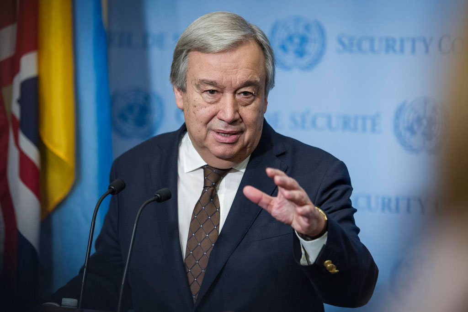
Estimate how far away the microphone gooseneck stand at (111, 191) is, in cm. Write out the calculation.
Endpoints: (123, 180), (77, 307)
True span ≈ 21.5 cm
Span in pixels = √((123 - 77)² + (307 - 180)²) = 135 px
Focal length ≈ 1370 px
Distance = focal length × true span / span in pixels = 1370 × 21.5 / 135 = 218.2 cm
